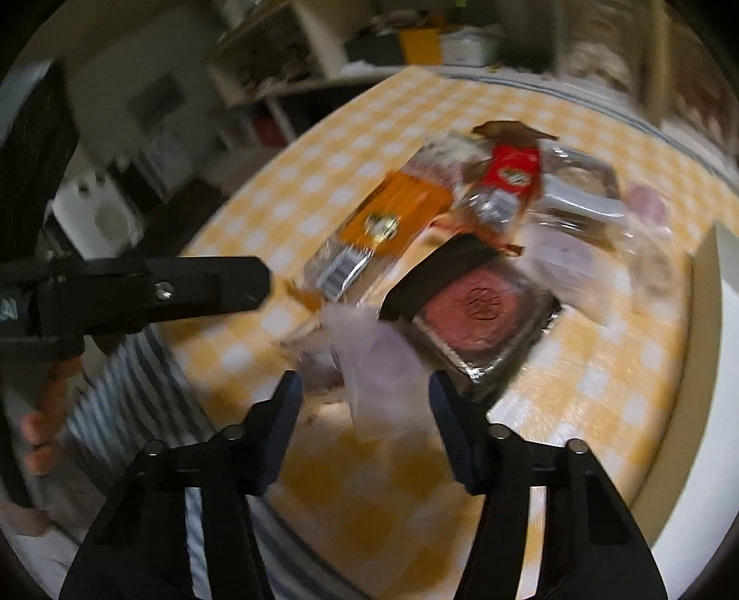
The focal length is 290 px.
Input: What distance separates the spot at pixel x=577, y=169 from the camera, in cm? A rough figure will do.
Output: approximately 15 centimeters
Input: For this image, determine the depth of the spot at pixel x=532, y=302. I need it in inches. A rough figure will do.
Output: approximately 5 inches
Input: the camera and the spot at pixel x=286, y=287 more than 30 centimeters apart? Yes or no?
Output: no
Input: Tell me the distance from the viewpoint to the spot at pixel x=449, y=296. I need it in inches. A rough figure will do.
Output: approximately 5 inches
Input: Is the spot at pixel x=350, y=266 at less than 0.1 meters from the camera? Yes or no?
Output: no
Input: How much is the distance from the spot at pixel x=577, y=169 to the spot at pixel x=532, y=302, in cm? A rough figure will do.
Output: approximately 12 centimeters
